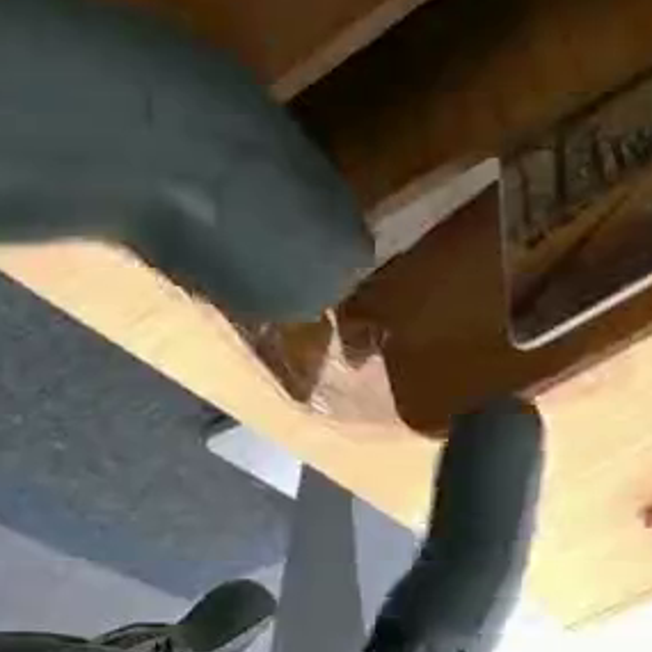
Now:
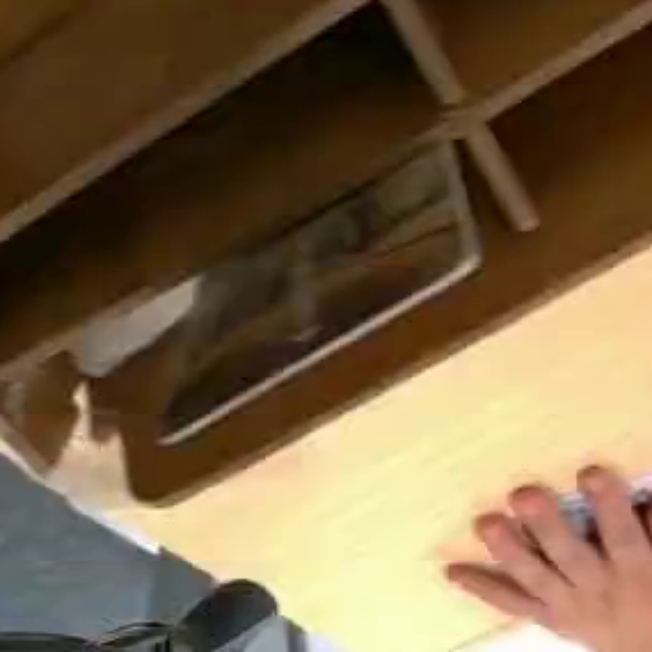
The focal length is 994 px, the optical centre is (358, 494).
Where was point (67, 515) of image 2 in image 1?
[202, 459]
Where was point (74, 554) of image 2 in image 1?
[209, 498]
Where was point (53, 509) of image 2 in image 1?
[189, 452]
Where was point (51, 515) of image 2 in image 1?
[187, 459]
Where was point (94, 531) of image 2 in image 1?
[229, 475]
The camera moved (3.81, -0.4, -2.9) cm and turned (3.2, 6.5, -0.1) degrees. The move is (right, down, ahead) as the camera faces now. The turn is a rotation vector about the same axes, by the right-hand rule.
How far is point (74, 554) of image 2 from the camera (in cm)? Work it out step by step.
In image 1: (209, 498)
Lens distortion: small
Corrected for the turn = (209, 498) rotated by (-3.2, -6.5, 0.1) degrees = (91, 554)
Disparity in x = 91 - 74 = 17 px
Pixels from centre = 91 - 358 = -267 px
Depth = (focal length * move right - pixels from centre * move ahead) / disparity = (994 * 3.81 - (-267) * (-2.9)) / 17 = (3787.14 - 774.3) / 17 = 3012.84 / 17 = 177.2 cm
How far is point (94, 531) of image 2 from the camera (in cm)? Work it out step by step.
In image 1: (229, 475)
Lens distortion: small
Corrected for the turn = (229, 475) rotated by (-3.2, -6.5, 0.1) degrees = (112, 530)
Disparity in x = 112 - 94 = 18 px
Pixels from centre = 112 - 358 = -246 px
Depth = (focal length * move right - pixels from centre * move ahead) / disparity = (994 * 3.81 - (-246) * (-2.9)) / 18 = (3787.14 - 713.4) / 18 = 3073.74 / 18 = 170.8 cm
